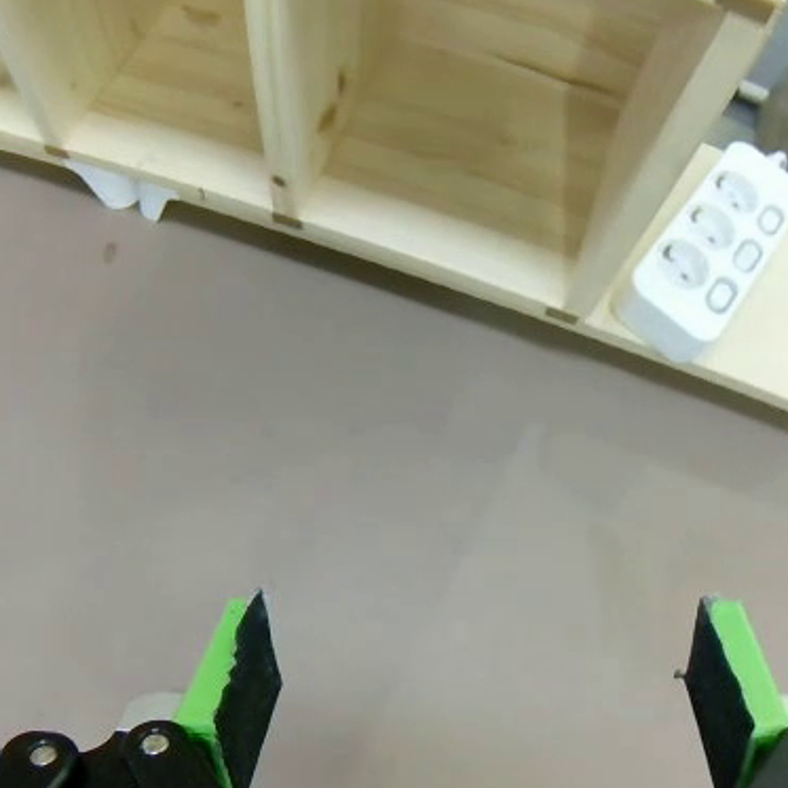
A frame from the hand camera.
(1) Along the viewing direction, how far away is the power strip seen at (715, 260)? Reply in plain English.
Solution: The distance from the camera to the power strip seen at (715, 260) is 48.8 centimetres.
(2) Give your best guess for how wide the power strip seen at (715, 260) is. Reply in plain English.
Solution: The power strip seen at (715, 260) measures 7.1 centimetres across.
